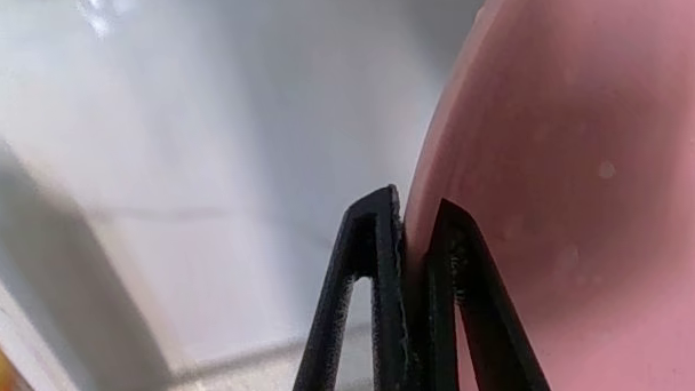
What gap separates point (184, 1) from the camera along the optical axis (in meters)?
0.369

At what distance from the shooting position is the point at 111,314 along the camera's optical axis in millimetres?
449

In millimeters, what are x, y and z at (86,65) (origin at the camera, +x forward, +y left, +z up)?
(373, 130, 64)

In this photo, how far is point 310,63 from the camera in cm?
39.5

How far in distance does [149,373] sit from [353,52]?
0.803ft

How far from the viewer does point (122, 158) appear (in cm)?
40.1

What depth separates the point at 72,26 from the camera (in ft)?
1.192

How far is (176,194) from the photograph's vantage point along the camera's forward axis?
1.378 feet

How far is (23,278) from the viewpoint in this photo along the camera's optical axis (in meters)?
0.426

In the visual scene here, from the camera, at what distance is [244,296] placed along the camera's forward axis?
1.511 feet

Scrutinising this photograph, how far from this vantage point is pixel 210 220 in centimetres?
43.3

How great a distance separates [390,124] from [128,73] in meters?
0.143

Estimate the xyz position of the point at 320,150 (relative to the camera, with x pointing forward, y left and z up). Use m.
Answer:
(0.421, 0.015, 0.025)

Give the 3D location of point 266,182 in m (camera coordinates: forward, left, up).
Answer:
(0.426, 0.046, 0.007)

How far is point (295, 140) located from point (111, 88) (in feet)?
0.330
